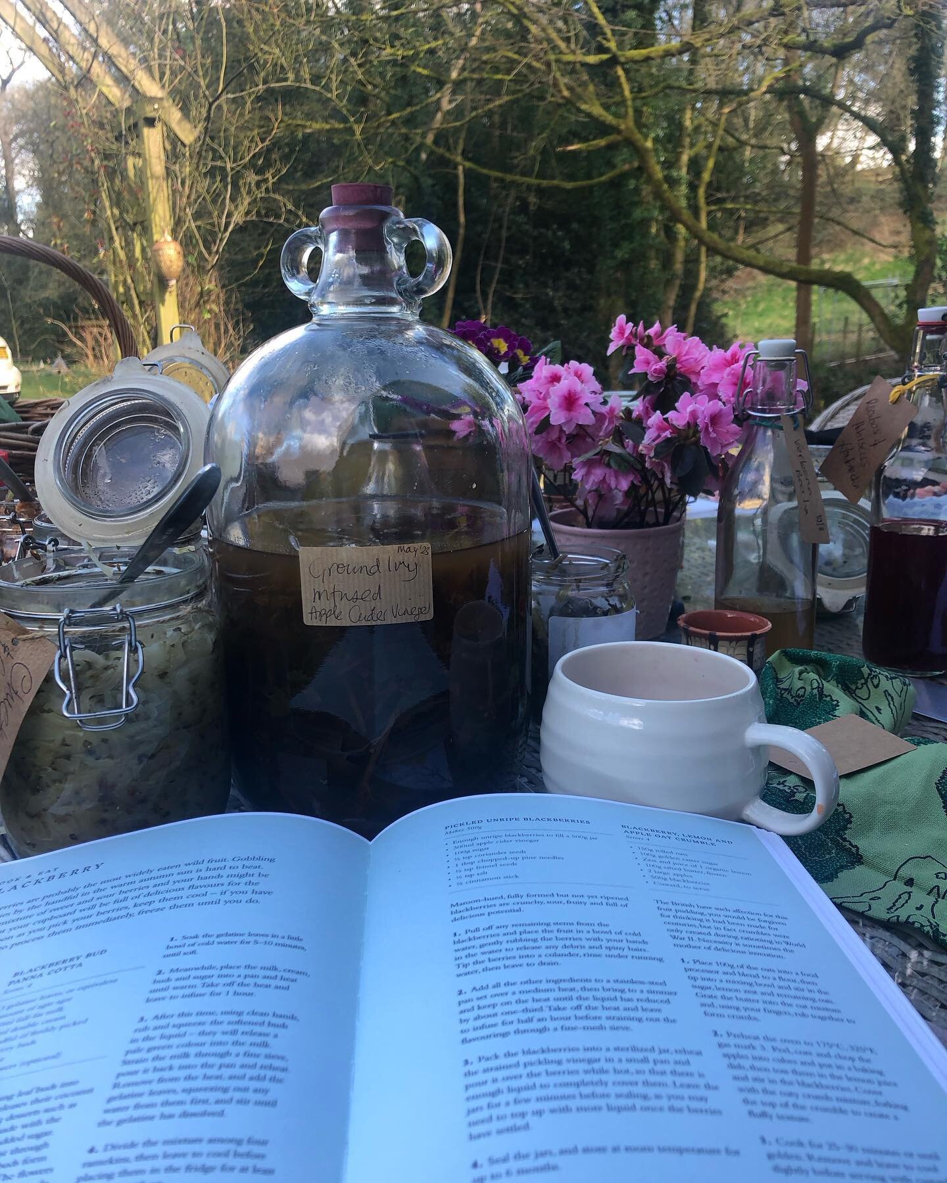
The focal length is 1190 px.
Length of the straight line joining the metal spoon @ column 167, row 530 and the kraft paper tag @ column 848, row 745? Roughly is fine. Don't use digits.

three hundred eighty-three millimetres

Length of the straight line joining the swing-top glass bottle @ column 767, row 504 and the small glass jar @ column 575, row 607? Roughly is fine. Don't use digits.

one hundred ninety-two millimetres

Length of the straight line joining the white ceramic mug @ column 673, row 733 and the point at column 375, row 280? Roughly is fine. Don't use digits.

two hundred eighty millimetres

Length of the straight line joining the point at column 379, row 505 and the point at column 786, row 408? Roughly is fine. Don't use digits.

three hundred twenty-four millimetres

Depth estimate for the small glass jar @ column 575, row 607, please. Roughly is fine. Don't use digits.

six hundred ninety-nine millimetres

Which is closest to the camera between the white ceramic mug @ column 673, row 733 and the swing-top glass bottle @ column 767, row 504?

the white ceramic mug

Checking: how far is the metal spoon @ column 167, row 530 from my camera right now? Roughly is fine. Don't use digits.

five hundred seventy-two millimetres

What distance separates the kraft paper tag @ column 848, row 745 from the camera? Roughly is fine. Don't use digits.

six hundred fifty-eight millimetres

